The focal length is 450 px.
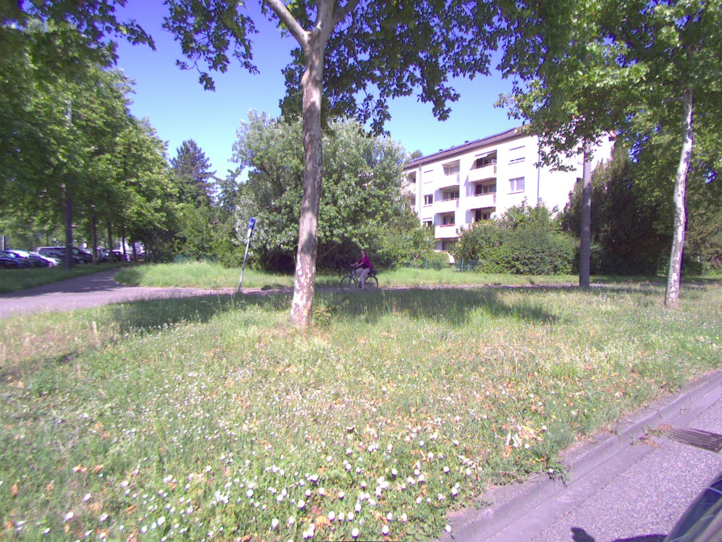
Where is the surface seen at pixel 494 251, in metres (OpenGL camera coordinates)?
(9.14, 1.27, -30.64)

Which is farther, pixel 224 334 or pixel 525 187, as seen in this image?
pixel 525 187

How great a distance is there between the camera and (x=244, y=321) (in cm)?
855

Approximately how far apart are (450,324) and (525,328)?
1.36 m

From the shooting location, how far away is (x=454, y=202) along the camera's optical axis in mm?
48498

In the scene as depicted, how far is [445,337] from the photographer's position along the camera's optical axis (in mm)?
7494

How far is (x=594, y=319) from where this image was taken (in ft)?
32.6

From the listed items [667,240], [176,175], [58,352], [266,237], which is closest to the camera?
[58,352]

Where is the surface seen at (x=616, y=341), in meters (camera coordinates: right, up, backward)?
(3.91, -1.03, -6.87)

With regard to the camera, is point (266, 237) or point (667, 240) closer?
point (266, 237)

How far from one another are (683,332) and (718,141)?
1512cm

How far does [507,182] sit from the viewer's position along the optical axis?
42770 mm

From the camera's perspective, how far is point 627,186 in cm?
3895

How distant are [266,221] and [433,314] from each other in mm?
14749

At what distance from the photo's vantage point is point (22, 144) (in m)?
20.8

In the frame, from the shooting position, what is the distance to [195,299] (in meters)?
13.8

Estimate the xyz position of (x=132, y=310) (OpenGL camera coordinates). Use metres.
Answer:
(-5.16, -0.86, -10.13)

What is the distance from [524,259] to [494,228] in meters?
2.97

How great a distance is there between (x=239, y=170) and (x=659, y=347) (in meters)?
27.3

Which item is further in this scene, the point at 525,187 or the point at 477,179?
the point at 477,179

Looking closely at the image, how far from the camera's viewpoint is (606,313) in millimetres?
10625

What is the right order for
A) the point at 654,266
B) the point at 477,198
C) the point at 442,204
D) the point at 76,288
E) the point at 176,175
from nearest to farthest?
the point at 76,288 < the point at 654,266 < the point at 477,198 < the point at 442,204 < the point at 176,175

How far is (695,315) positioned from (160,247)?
123 ft
